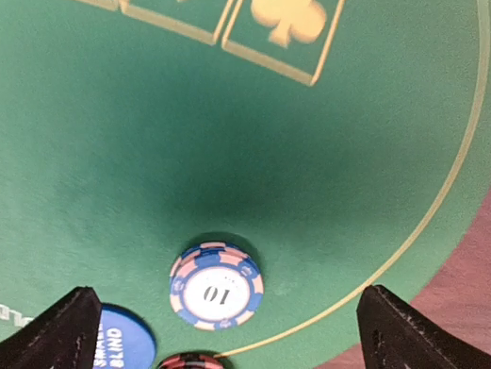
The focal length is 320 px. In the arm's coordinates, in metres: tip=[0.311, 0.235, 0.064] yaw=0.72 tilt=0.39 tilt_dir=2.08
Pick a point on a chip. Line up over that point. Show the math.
Chip: at (216, 286)
Where the gripper would land: (222, 270)
Offset right in the image ≈ -0.003 m
Offset up in the image ≈ -0.008 m
Image right, in the arm's axes = (cos(yaw), sin(yaw)) = (cos(0.72), sin(0.72)) = (0.752, 0.659)
Image up, in the arm's axes = (-sin(yaw), cos(yaw)) = (-0.659, 0.752)
Move = offset right × image right + offset up × image up = -0.003 × (0.752, 0.659) + (-0.008) × (-0.659, 0.752) = (0.003, -0.008) m
New position = tip + move = (0.311, 0.235) + (0.003, -0.008) = (0.314, 0.227) m
Length of the move = √(0.003² + (-0.008)²) = 0.009 m
Lined up before the move (within 0.02 m)? 0.009 < 0.02, so yes
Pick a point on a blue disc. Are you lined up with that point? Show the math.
Blue disc: at (126, 344)
Where the gripper would land: (222, 270)
Offset right in the image ≈ -0.049 m
Offset up in the image ≈ -0.046 m
Image right, in the arm's axes = (cos(yaw), sin(yaw)) = (cos(0.72), sin(0.72)) = (0.752, 0.659)
Image up, in the arm's axes = (-sin(yaw), cos(yaw)) = (-0.659, 0.752)
Move = offset right × image right + offset up × image up = -0.049 × (0.752, 0.659) + (-0.046) × (-0.659, 0.752) = (-0.007, -0.067) m
New position = tip + move = (0.311, 0.235) + (-0.007, -0.067) = (0.304, 0.168) m
Length of the move = √((-0.007)² + (-0.067)²) = 0.067 m
Lined up (within 0.02 m)? 0.067 ≥ 0.02, so no
